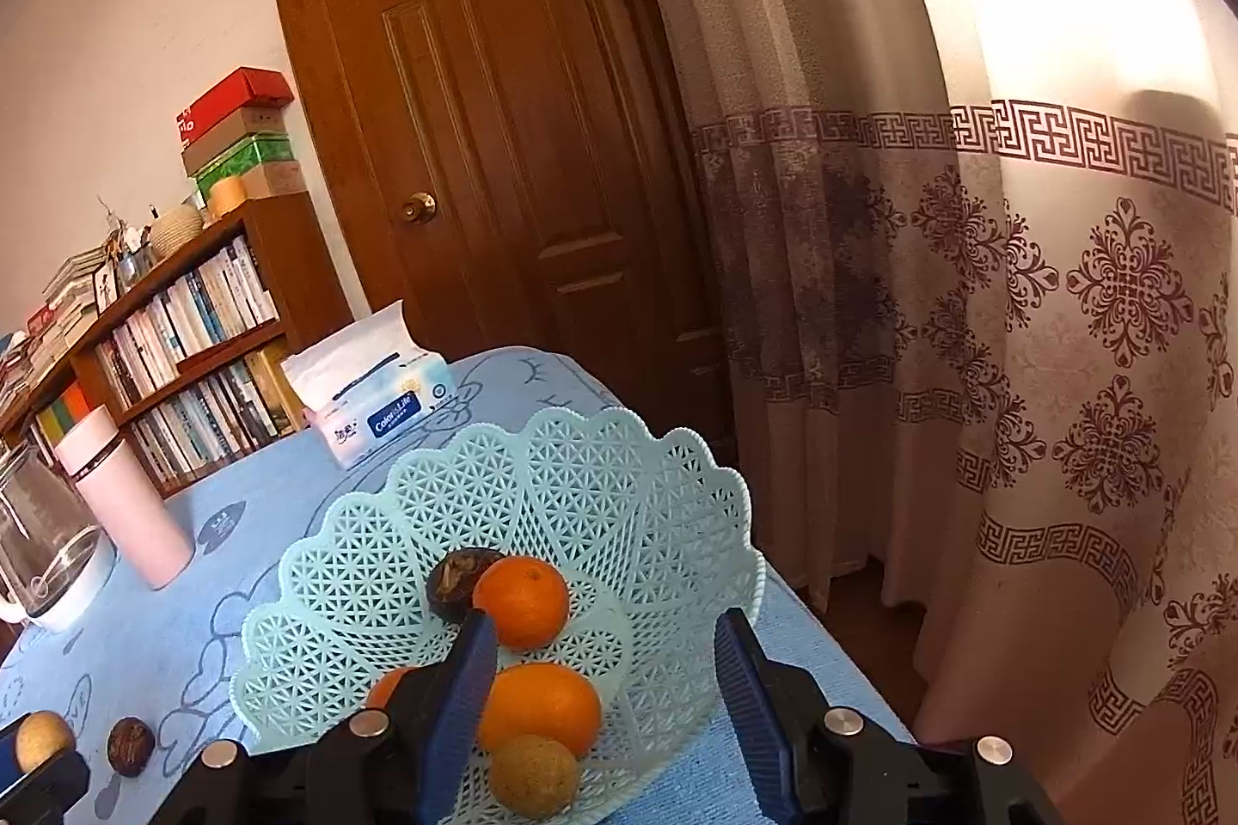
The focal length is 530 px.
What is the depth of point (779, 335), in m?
0.74
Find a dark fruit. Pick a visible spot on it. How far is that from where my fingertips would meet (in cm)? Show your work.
Where the fingertips would meet: pixel (605, 634), depth ≈ 12.9 cm
Dark fruit: pixel (451, 583), depth ≈ 22.4 cm
Ahead = object depth - fingertip depth = 22.4 - 12.9 = 9.5 cm
Right of the fingertips ≈ -6.7 cm
Down from the fingertips ≈ 0.5 cm
Straight-line distance = √(ahead² + right² + down²) = √(9.5² + (-6.7)² + 0.5²) = 11.6 cm
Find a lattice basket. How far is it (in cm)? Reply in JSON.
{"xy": [642, 525], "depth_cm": 23.2}
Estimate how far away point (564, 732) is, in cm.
15.1
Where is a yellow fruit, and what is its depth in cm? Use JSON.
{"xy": [532, 777], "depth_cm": 12.7}
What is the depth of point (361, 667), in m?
0.21
